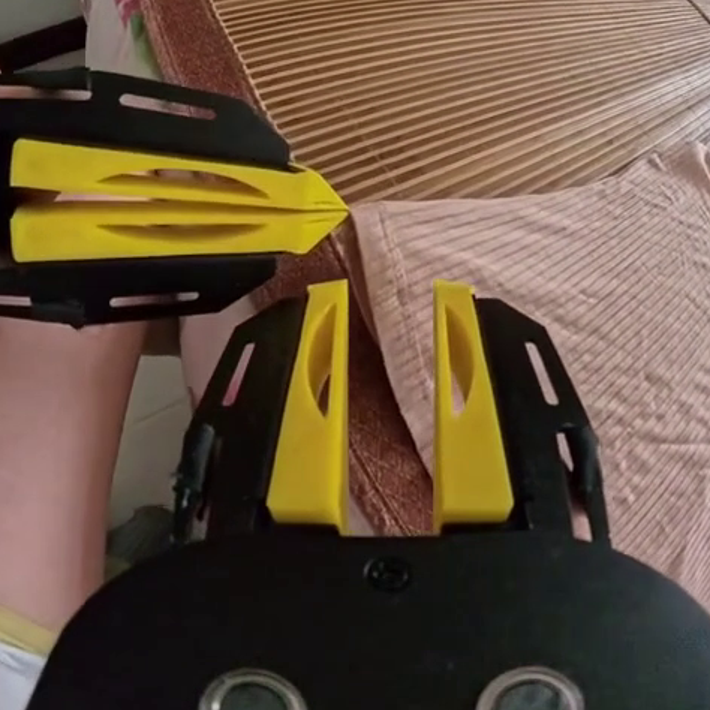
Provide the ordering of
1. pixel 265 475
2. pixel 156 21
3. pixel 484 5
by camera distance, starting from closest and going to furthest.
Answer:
pixel 265 475, pixel 156 21, pixel 484 5

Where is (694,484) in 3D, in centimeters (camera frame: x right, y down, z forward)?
(26.9, 12.7, 27.8)

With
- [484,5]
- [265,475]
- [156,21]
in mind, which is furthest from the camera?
[484,5]

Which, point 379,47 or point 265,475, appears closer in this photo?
point 265,475

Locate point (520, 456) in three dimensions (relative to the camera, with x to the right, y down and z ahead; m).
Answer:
(0.028, 0.019, 0.071)

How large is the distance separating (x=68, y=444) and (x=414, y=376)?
0.229 m

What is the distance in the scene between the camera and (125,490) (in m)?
0.726

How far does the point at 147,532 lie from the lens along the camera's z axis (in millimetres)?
634

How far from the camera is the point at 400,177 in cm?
28.0

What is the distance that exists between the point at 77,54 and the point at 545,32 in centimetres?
125.4

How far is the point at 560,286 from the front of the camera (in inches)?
11.33

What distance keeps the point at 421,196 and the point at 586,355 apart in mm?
169

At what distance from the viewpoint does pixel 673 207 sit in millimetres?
339

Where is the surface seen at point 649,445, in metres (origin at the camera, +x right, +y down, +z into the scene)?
(0.218, 0.083, 0.277)

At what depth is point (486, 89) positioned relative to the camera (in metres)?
0.318

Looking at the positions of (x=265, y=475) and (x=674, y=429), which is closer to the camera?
(x=265, y=475)

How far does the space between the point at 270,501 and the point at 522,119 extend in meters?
0.379

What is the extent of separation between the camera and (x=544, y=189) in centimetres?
30.9

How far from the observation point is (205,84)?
0.854 feet

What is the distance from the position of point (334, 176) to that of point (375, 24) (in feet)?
0.606

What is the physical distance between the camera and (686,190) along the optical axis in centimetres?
35.1

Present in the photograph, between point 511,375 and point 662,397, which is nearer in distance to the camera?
point 511,375

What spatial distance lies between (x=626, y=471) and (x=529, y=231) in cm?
19.6
